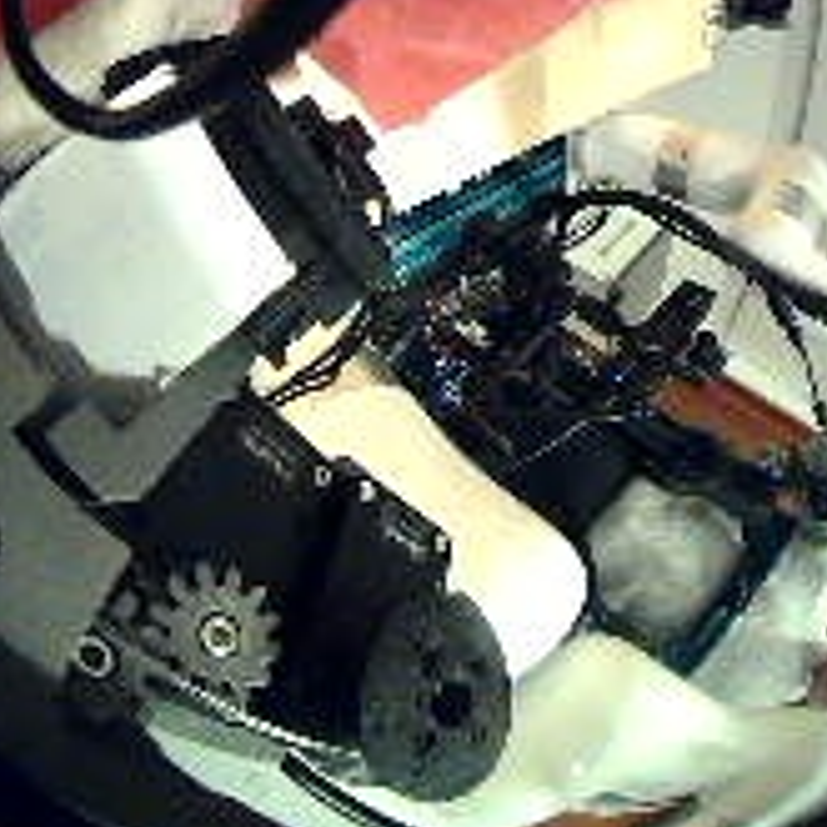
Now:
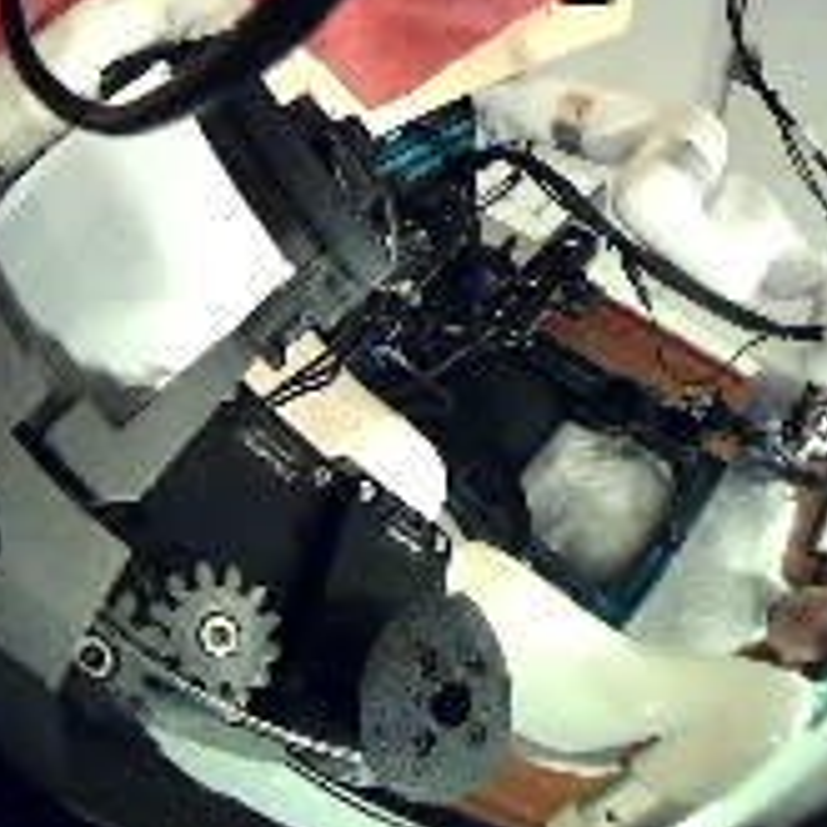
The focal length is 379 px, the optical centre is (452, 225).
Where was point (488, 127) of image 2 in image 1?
[580, 168]
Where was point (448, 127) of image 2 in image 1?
[536, 167]
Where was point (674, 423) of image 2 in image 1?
[748, 480]
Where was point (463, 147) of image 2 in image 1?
[551, 188]
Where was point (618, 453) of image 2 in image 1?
[689, 512]
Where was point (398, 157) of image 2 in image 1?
[485, 198]
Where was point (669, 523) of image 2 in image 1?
[735, 585]
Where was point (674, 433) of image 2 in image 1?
[747, 490]
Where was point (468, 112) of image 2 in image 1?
[559, 152]
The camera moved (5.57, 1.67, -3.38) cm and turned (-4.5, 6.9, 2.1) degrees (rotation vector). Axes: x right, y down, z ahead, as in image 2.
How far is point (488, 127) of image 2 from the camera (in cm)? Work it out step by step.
In image 1: (580, 168)
Lens distortion: small
With the camera's turn undone = (580, 168) rotated by (4.5, -6.9, -2.1) degrees = (530, 136)
Shift in x = 530 − 488 = 42 px
Pixels from centre = 530 − 452 = 78 px
Depth = (focal length × move right − pixels from centre × move ahead) / shift = (379 × 5.57 − 78 × (-3.38)) / 42 = (2111.03 − (-263.64)) / 42 = 2374.67 / 42 = 56.5 cm
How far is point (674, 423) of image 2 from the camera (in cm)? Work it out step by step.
In image 1: (748, 480)
Lens distortion: too large to triangulate
Estimated depth ≈ 55.4 cm
